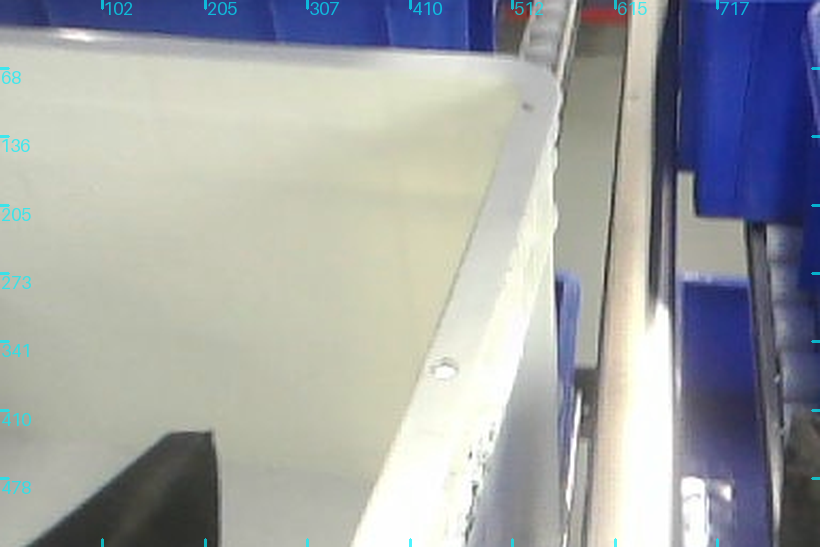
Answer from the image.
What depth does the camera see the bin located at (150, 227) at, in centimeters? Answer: 43cm
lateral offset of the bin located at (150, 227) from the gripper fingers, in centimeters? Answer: Left by 14cm
